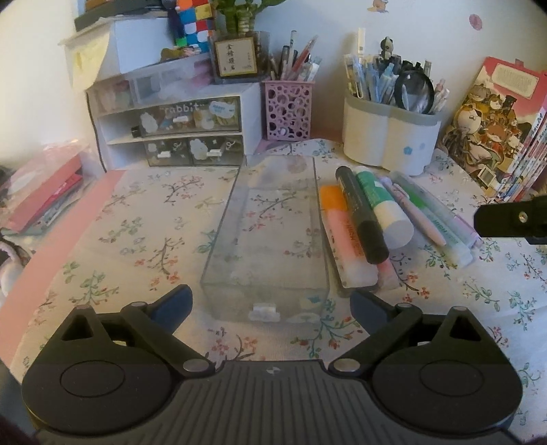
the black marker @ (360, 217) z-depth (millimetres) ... 195
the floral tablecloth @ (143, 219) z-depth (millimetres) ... 247
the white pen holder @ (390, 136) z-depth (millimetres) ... 276
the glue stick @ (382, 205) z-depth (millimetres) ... 198
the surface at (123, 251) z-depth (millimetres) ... 215
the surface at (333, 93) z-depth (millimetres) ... 371
